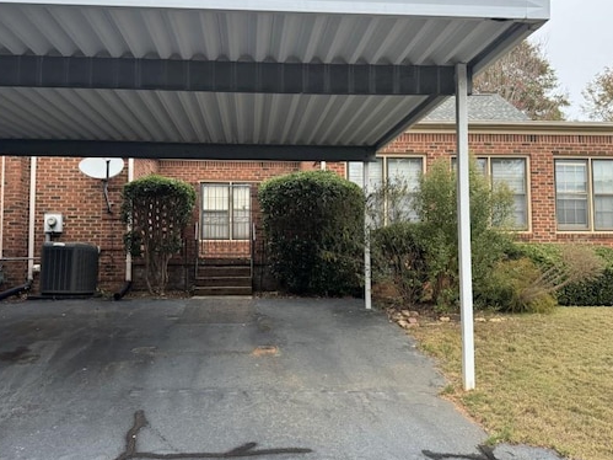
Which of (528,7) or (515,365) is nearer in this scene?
(528,7)

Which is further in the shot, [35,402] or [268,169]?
[268,169]

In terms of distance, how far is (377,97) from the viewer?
6442 millimetres

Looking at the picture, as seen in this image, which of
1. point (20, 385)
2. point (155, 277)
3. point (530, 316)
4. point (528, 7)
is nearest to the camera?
point (528, 7)

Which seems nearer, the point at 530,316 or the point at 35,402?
the point at 35,402

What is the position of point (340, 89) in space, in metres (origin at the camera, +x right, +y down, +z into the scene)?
(0.35, -1.45, 5.40)

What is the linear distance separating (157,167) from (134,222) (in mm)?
3608

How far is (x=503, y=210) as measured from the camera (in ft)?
27.8

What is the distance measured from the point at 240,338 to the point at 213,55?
383cm

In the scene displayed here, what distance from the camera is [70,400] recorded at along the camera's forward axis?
4.86 m

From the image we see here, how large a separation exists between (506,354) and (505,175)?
310 inches

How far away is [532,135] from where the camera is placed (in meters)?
13.3

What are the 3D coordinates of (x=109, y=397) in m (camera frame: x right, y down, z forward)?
(-1.86, 1.59, 4.92)

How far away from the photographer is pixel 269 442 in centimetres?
398

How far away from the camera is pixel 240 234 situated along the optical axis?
13838mm

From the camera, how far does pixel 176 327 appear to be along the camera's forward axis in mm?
7818

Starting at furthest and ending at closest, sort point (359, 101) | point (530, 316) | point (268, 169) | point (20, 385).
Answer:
point (268, 169) > point (530, 316) > point (359, 101) > point (20, 385)

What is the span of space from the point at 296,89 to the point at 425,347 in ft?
11.8

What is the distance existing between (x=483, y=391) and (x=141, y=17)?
4.61 meters

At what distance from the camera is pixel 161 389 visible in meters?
5.17

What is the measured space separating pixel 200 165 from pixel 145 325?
6.83 meters

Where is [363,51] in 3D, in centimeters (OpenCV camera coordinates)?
(55, -173, 507)

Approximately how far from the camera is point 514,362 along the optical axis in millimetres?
6083
